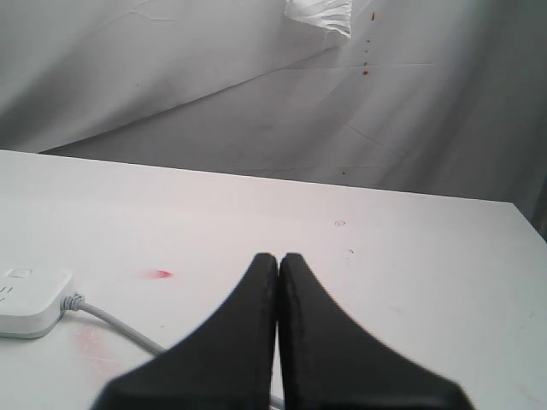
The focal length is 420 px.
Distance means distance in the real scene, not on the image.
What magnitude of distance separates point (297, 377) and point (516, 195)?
4.050 ft

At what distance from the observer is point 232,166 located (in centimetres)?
110.6

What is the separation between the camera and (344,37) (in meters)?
0.96

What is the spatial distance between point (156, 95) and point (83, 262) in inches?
24.85

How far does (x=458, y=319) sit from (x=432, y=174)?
2.354 ft

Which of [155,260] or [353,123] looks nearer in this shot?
[155,260]

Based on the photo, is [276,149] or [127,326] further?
[276,149]

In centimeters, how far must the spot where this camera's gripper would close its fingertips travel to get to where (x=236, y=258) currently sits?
39.7

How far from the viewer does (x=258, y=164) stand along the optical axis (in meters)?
1.10

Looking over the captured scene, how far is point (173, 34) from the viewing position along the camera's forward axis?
970mm

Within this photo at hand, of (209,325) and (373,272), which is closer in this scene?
(209,325)

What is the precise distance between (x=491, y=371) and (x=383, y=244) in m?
0.21

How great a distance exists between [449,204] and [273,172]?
0.51 m

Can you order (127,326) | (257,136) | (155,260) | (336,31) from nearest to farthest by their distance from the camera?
(127,326) → (155,260) → (336,31) → (257,136)

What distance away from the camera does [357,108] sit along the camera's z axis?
3.376ft

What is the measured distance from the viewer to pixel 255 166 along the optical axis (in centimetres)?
110.1

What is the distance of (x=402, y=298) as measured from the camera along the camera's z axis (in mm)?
462

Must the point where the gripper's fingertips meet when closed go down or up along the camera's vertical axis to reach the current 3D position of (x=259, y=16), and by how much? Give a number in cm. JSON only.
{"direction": "up", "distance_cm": 41.1}

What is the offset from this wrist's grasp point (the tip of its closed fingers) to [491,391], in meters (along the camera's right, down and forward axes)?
(0.182, 0.140, 0.237)

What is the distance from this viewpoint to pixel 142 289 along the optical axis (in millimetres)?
448

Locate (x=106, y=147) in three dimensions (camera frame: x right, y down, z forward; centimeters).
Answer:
(-43.2, -9.8, 110.0)

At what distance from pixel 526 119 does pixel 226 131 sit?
2.423 feet

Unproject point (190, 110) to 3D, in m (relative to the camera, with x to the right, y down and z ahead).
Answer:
(-0.205, -0.185, 1.045)

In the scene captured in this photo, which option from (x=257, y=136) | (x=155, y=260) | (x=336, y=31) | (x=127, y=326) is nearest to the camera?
(x=127, y=326)

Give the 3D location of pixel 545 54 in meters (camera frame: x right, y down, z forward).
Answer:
(0.626, -0.301, 0.975)

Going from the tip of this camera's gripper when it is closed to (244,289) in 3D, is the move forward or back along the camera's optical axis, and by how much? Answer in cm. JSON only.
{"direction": "back", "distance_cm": 2.7}

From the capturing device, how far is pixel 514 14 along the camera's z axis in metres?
0.94
